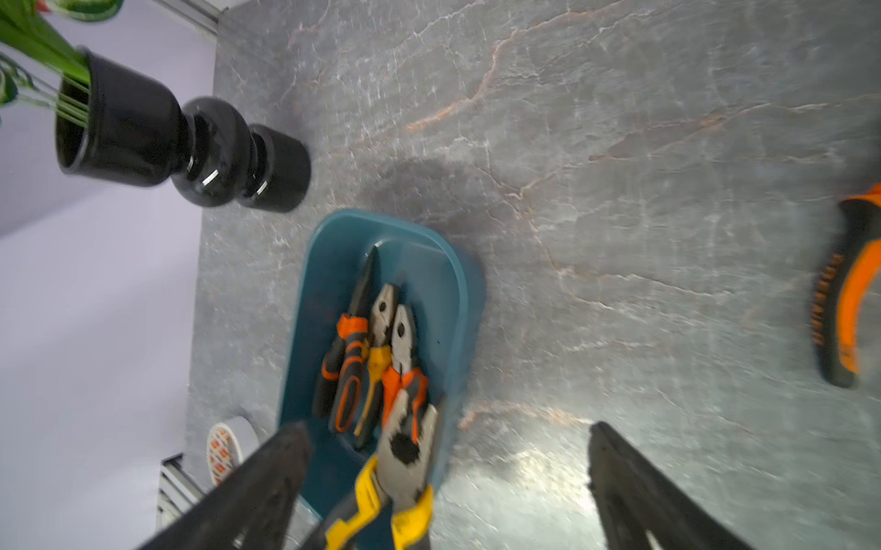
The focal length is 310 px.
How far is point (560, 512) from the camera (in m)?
0.231
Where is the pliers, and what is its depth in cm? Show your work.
Location: (383, 310)
Edges: (366, 446), (389, 284)
Size in the image = √((389 − 366)² + (446 − 284)²) = 164 px
Real size ≈ 15.2 cm
Depth = focal length × real size ÷ size in the image = 310 × 15.2 ÷ 164 = 28.7 cm
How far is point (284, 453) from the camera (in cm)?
8.3
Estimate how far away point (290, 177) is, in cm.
35.5
